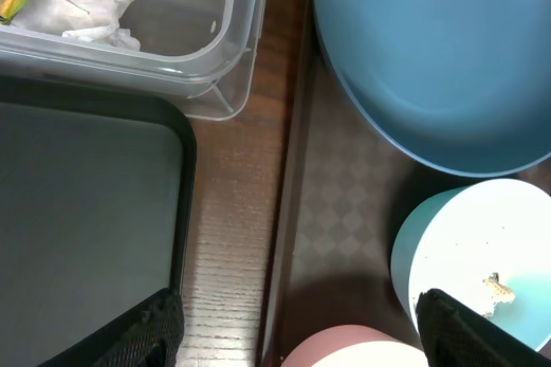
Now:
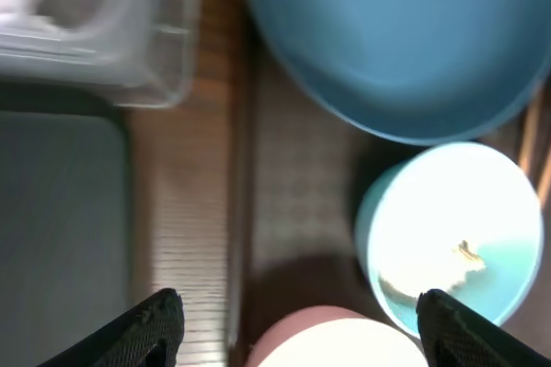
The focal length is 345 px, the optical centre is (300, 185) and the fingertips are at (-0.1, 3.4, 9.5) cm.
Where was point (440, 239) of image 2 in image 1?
[473, 269]
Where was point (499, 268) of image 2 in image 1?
[530, 301]
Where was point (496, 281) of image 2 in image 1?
[526, 316]
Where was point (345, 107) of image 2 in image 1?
[392, 132]
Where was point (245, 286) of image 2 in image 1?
[281, 298]
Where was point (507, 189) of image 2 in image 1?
[545, 227]
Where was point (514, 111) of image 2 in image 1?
out of view
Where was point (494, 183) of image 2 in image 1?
[533, 218]
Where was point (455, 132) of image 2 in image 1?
[500, 167]
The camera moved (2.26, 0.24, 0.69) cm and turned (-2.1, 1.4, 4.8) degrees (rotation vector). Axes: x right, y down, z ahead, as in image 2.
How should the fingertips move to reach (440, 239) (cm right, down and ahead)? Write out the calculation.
Match in image 1: (473, 269)
Lens distortion: small
With the camera's turn undone = (473, 269) rotated by (2.1, -1.4, -4.8) degrees = (467, 241)
Shift in x = 467 - 440 = 27 px
Pixels from centre = 467 - 300 = 167 px
Depth = (focal length * move right - pixels from centre * move ahead) / shift = (345 * 2.26 - 167 * 0.69) / 27 = (779.7 - 115.23) / 27 = 664.47 / 27 = 24.6 cm
Right of the camera = (x - centre x) * depth / focal length = (440 - 300) * 24.6 / 345 = 10.0 cm
Down from the camera = (y - centre y) * depth / focal length = (239 - 185) * 24.6 / 345 = 3.9 cm
From the fingertips = (right, down, depth) - fingertips = (10.0, 3.9, 24.6) - (-0.1, 3.4, 9.5) = (10.1, 0.5, 15.1) cm
Would closing now pinch that exact spot? no
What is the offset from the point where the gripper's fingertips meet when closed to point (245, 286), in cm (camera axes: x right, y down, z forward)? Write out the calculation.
Match in image 1: (281, 298)
Lens distortion: small
With the camera's turn undone = (281, 298) rotated by (2.1, -1.4, -4.8) degrees = (282, 286)
Shift in x = 282 - 245 = 37 px
Pixels from centre = 282 - 300 = -18 px
Depth = (focal length * move right - pixels from centre * move ahead) / shift = (345 * 2.26 - (-18) * 0.69) / 37 = (779.7 - (-12.42)) / 37 = 792.12 / 37 = 21.4 cm
Right of the camera = (x - centre x) * depth / focal length = (245 - 300) * 21.4 / 345 = -3.4 cm
Down from the camera = (y - centre y) * depth / focal length = (286 - 185) * 21.4 / 345 = 6.3 cm
From the fingertips = (right, down, depth) - fingertips = (-3.4, 6.3, 21.4) - (-0.1, 3.4, 9.5) = (-3.3, 2.9, 11.9) cm
Would closing now pinch that exact spot? no
